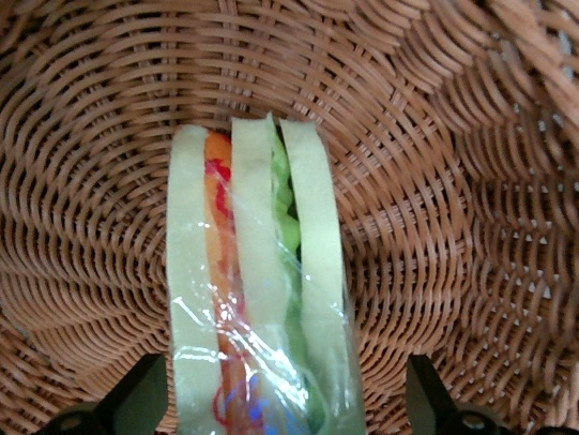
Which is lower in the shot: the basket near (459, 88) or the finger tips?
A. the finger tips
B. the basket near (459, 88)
A.
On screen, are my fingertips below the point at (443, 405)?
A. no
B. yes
A.
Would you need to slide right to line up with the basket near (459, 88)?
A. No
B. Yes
B.
